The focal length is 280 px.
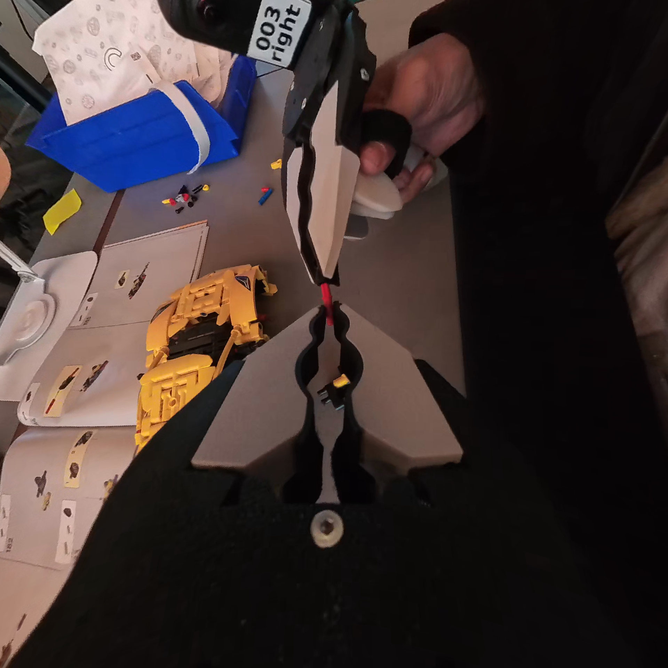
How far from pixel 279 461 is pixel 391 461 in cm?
2.6

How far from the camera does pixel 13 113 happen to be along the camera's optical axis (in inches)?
116.54

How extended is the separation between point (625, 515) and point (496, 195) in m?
0.231

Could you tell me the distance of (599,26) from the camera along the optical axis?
16.9 cm

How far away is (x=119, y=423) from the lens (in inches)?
11.08

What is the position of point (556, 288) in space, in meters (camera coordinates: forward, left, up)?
(0.198, -0.157, 0.032)

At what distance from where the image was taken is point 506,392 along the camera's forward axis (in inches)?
7.37

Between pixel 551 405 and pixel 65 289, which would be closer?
pixel 551 405

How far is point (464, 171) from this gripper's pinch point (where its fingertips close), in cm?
20.0

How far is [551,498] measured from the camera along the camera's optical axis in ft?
0.529

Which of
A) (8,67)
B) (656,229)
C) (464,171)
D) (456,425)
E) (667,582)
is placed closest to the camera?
(456,425)

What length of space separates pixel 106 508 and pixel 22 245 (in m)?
2.695

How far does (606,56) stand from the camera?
0.577 ft

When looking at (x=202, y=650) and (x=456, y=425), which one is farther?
(x=456, y=425)

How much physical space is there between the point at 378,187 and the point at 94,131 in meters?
0.432

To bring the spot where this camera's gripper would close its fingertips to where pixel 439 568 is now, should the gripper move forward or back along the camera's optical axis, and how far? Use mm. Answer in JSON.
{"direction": "back", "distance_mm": 108}

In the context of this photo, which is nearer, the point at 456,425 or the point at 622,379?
the point at 456,425

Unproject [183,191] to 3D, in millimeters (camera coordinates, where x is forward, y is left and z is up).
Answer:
(403, 217, 205)

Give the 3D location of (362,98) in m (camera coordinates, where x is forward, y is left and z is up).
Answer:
(0.141, -0.014, 0.119)

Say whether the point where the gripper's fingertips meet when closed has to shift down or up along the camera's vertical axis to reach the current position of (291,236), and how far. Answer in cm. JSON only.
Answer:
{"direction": "up", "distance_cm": 9.6}

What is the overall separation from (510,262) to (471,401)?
110mm

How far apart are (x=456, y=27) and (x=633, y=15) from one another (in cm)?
10.0

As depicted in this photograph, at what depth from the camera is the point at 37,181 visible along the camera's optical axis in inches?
88.43

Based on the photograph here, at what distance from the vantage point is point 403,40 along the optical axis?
0.376 m

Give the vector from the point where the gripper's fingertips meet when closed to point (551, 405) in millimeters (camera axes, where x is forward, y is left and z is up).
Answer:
(23, -136, -60)

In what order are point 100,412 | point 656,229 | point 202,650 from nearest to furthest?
point 202,650, point 656,229, point 100,412

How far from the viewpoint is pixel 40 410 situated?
30.9 cm
